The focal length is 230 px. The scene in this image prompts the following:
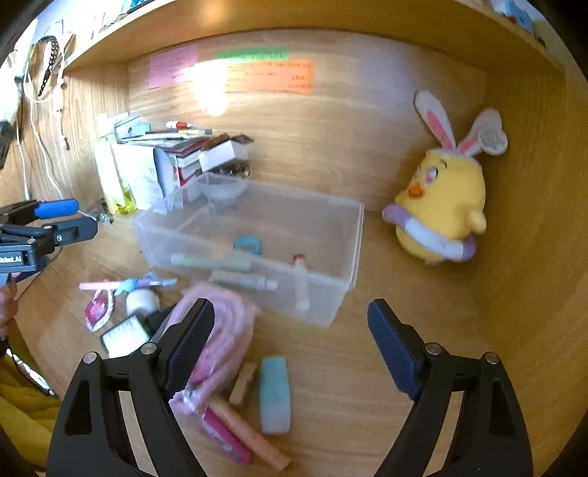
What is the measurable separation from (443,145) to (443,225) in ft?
0.522

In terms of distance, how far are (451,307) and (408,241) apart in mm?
116

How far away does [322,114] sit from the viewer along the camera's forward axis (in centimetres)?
35.5

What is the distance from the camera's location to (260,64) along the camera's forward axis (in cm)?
31.6

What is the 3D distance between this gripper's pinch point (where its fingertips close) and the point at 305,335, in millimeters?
108

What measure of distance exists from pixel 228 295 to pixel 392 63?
420mm

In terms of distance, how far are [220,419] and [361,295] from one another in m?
0.208

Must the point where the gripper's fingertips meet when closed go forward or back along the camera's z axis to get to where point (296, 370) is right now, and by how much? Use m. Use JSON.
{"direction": "forward", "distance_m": 0.058}

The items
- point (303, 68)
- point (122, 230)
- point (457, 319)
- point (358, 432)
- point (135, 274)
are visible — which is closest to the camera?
point (358, 432)

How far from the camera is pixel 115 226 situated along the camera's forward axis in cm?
34.8

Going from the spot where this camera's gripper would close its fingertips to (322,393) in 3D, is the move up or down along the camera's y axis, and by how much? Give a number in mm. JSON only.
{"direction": "down", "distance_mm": 97}

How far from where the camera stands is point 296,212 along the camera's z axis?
0.338 meters

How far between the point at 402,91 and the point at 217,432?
506 mm

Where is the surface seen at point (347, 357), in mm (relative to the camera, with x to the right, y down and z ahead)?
(57, 113, 199)

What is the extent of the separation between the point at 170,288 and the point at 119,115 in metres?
0.480

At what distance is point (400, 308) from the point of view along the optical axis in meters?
0.248

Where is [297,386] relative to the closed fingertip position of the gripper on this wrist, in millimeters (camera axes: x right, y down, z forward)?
(6, 91, 45)

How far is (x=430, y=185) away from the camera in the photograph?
0.262 metres

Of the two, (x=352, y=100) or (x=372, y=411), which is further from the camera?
(x=352, y=100)

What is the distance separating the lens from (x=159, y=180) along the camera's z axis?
35.0 centimetres

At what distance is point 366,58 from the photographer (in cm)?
27.0

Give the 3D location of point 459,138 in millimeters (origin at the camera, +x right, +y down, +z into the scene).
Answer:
(309, -191, 295)

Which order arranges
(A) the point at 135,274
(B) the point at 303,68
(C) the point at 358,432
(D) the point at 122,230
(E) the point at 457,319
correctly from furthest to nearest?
(D) the point at 122,230 → (B) the point at 303,68 → (A) the point at 135,274 → (E) the point at 457,319 → (C) the point at 358,432

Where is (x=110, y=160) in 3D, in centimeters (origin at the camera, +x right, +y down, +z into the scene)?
(-32.9, -15.2, 30.1)

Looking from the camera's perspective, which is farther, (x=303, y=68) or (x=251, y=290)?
(x=303, y=68)

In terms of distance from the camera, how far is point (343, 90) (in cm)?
31.8
